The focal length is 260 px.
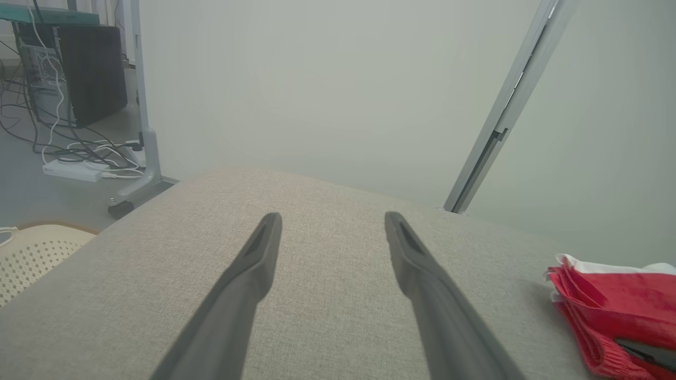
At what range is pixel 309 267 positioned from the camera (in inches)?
10.52

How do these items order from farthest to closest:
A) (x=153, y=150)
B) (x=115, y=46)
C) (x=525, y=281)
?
(x=115, y=46) > (x=153, y=150) > (x=525, y=281)

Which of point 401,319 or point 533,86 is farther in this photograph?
point 533,86

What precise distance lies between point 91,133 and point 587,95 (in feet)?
6.147

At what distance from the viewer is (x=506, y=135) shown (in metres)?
0.625

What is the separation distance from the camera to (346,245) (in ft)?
1.014

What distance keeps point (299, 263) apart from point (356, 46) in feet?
1.699

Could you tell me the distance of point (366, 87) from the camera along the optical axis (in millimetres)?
630

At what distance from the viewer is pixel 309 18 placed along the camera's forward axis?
0.572 meters

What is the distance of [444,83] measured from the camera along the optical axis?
1.962 ft

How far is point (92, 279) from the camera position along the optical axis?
8.56 inches

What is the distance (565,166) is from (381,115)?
0.474 m

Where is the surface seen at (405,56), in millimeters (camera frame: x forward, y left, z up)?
(585, -158, 292)

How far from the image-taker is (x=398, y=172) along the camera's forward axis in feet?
2.342

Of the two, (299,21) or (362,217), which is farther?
(299,21)

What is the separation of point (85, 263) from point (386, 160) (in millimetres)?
614

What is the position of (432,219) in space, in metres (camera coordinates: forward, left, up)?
(0.417, -0.155, -0.056)
